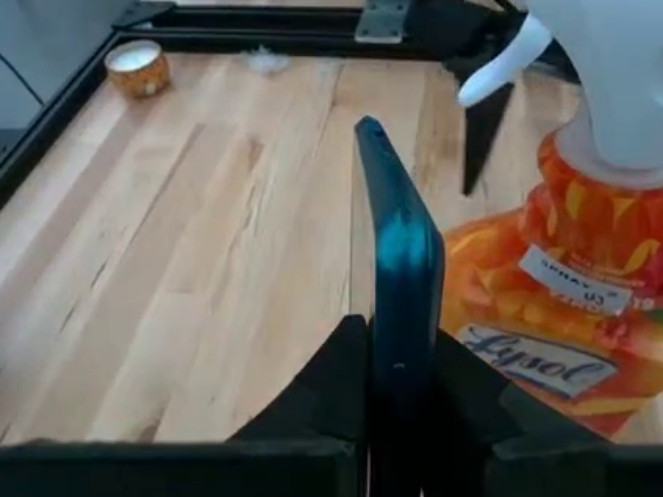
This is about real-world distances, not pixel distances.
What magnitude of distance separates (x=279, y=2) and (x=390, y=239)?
700mm

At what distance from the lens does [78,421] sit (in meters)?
0.351

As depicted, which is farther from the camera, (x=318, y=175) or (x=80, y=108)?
(x=80, y=108)

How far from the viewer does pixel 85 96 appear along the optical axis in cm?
59.0

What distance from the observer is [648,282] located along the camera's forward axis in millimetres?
194

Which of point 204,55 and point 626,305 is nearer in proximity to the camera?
point 626,305

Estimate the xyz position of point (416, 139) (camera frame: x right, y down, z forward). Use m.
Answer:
(0.084, -0.107, 0.501)

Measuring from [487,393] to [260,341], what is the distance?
31.9 centimetres

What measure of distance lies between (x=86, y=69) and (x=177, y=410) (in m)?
0.444

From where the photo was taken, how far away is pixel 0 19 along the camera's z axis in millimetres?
2436

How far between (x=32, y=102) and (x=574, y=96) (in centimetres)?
205.8

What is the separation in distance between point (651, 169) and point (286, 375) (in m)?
0.259

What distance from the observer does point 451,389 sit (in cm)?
7.3

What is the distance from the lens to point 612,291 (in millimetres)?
198

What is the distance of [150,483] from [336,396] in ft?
0.123

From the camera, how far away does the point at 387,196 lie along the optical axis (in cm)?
8.2

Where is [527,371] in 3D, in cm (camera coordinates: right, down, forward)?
(8.9, 5.6, 22.7)

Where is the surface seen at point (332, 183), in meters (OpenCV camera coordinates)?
(0.001, -0.060, 0.474)

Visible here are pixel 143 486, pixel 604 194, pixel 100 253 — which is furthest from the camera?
pixel 100 253

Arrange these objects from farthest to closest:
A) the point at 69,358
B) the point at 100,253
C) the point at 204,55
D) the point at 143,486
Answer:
the point at 204,55, the point at 100,253, the point at 69,358, the point at 143,486

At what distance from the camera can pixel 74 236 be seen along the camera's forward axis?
1.519ft

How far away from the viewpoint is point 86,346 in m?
0.389
